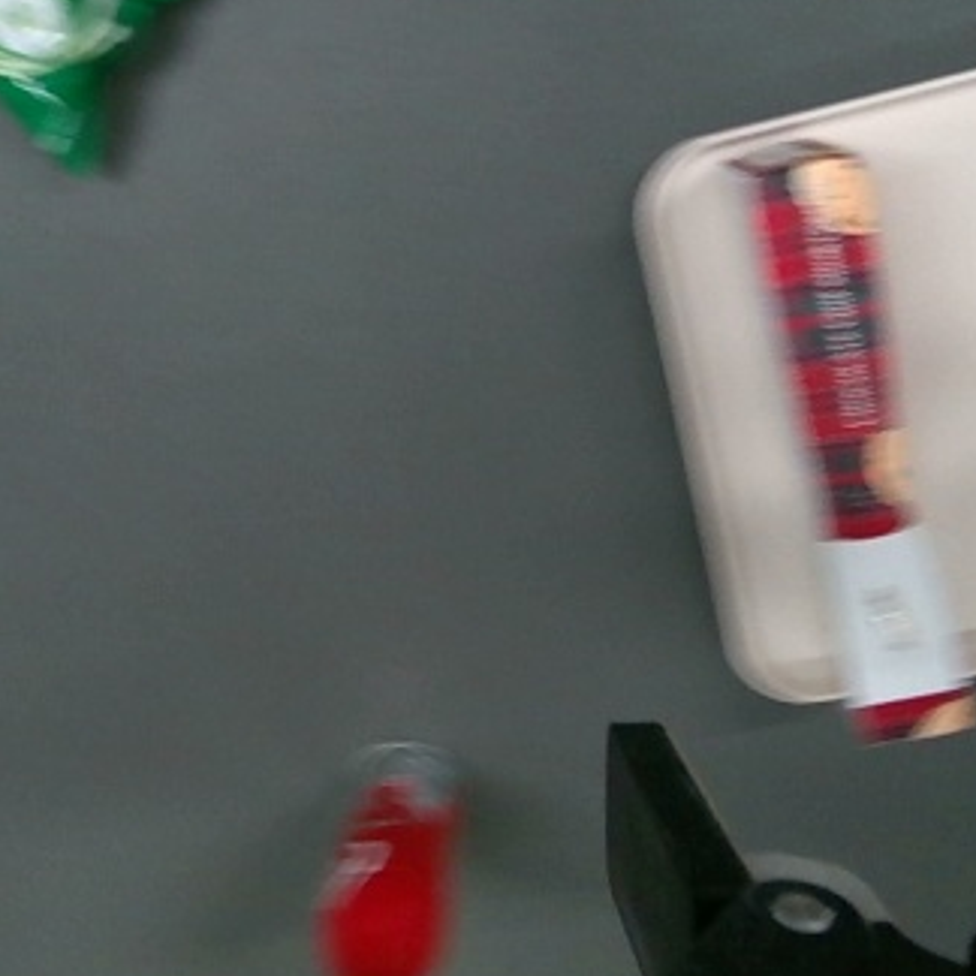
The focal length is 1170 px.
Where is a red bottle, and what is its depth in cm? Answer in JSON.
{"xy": [387, 899], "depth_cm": 48.2}
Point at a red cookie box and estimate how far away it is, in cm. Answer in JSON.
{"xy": [847, 414], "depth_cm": 44.5}
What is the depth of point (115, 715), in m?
0.60
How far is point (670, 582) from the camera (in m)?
0.54
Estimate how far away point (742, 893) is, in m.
0.11
